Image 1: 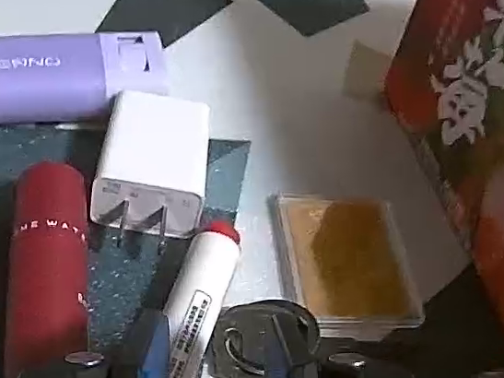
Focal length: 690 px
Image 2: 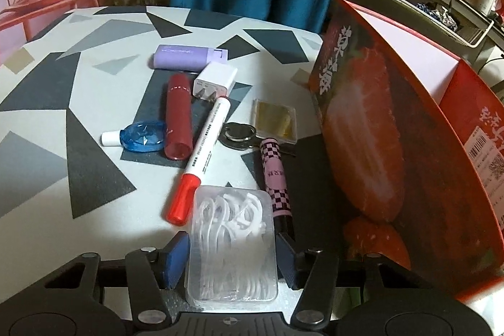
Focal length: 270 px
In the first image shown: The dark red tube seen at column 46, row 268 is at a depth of 18.6 centimeters.
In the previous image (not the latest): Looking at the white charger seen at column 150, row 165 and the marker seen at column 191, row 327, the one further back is the white charger.
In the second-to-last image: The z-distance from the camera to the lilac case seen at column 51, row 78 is 24.4 centimeters.
